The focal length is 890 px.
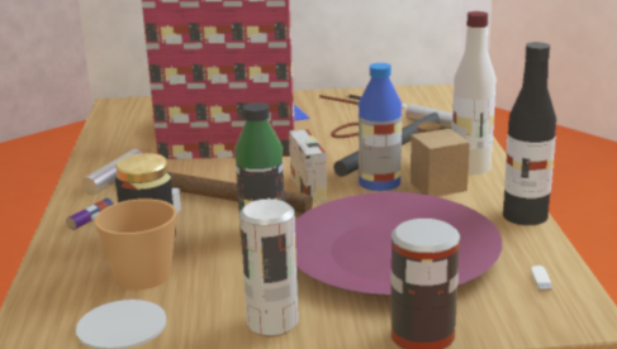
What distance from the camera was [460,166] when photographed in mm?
1205

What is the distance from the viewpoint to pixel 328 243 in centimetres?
108.7

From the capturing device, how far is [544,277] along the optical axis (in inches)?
38.81

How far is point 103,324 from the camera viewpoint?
94.6cm

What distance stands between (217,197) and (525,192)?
0.412 m

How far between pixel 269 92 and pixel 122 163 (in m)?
0.307

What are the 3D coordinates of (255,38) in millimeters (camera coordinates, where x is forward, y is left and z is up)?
(1287, 75, 195)

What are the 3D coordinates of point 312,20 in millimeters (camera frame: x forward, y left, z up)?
(1620, -7, 279)

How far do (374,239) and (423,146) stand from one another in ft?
0.562

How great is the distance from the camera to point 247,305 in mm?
914

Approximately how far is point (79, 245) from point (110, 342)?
0.232 m

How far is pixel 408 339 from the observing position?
2.855ft

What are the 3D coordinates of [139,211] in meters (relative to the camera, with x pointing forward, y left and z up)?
(1.052, 0.193, -0.043)

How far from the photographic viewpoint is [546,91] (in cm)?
106.9

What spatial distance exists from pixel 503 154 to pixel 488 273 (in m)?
0.369

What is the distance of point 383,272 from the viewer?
1.020m

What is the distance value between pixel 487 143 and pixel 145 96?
673mm

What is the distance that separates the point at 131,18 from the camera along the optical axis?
1598mm
